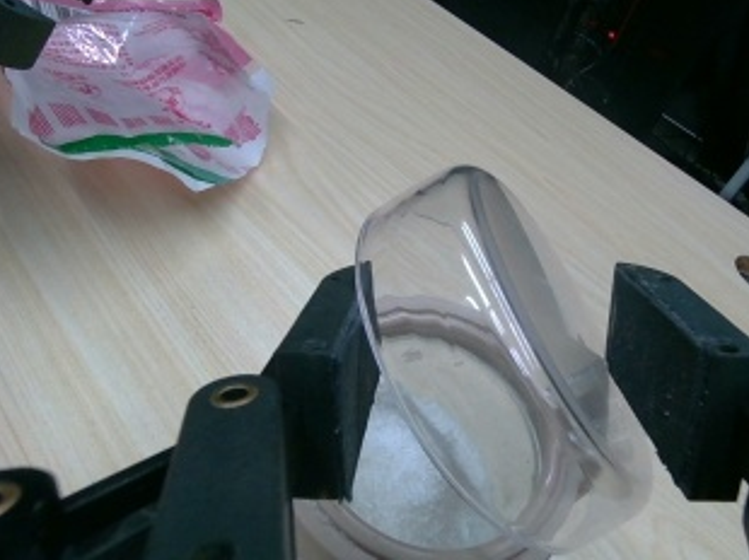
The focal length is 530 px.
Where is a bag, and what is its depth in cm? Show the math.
Position in the image: (143, 90)
Opposite edges: (10, 86), (270, 96)
Size in pixels = √((270 − 10)² + (96 − 86)²) = 260 px
Real size ≈ 13.5 cm
Depth = focal length × real size ÷ size in pixels = 530 × 13.5 ÷ 260 = 27.5 cm
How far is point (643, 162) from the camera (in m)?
0.493
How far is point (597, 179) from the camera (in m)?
0.441
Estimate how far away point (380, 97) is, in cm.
42.5
